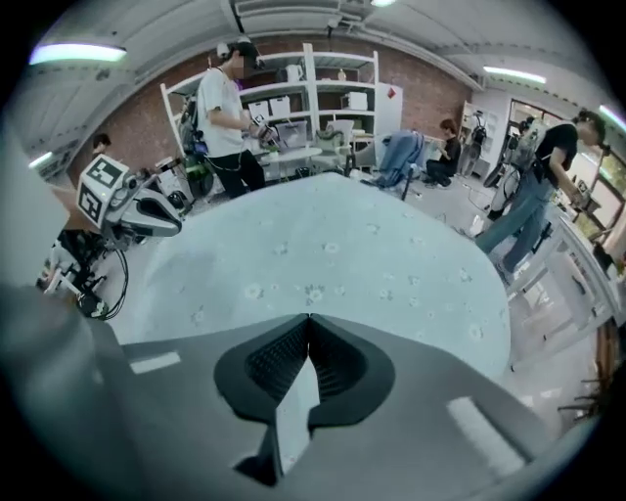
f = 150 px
<question>Could you tell me how far apart pixel x=294, y=116 and pixel x=221, y=199 really are?</question>
<answer>Roughly 6 feet</answer>
<question>Depth reading at pixel x=358, y=129?</question>
<answer>Roughly 7 feet</answer>
<question>i need the depth for pixel x=221, y=199</question>
<answer>Roughly 7 feet</answer>
<question>Say the depth of pixel x=316, y=130.</question>
<answer>Roughly 6 feet</answer>
<question>Estimate the true distance between pixel x=419, y=128 and pixel x=316, y=130.</question>
<answer>Roughly 9 feet</answer>
